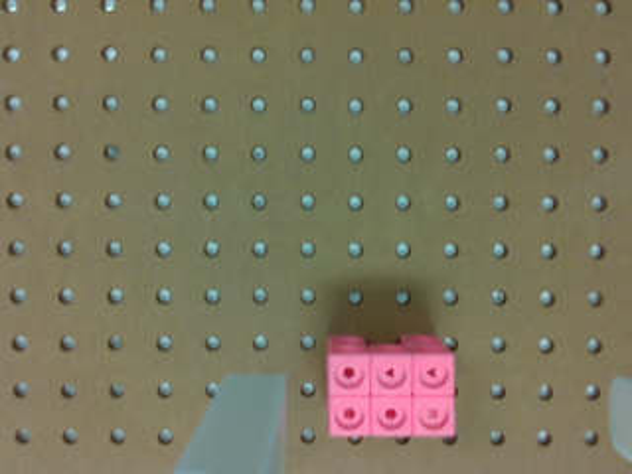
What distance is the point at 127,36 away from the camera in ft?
0.988

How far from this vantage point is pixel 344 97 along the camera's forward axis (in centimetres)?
30.3

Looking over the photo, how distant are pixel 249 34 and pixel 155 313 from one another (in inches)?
5.81

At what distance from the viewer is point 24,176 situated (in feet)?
1.002

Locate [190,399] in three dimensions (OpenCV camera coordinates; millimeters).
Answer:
(-65, 84, 312)

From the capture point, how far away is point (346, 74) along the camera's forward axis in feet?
0.992

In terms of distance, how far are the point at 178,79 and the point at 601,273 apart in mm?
234

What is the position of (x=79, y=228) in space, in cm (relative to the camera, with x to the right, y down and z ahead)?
(-12.0, -0.4, 30.7)

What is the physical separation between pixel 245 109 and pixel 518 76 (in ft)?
0.449

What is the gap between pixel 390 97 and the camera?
11.95 inches

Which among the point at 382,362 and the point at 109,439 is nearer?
the point at 382,362

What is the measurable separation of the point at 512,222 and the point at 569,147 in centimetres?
4.7

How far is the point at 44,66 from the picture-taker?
302mm

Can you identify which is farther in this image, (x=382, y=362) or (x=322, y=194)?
(x=322, y=194)

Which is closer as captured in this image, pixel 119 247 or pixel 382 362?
pixel 382 362

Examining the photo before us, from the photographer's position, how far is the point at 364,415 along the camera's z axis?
0.274 m

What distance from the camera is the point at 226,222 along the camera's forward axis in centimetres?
30.7

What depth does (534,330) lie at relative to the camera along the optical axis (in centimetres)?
31.2

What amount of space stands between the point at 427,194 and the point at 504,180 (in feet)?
0.129

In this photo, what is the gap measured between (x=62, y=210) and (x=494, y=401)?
0.240m

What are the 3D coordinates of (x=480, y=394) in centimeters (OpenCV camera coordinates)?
(8.4, 8.1, 31.3)
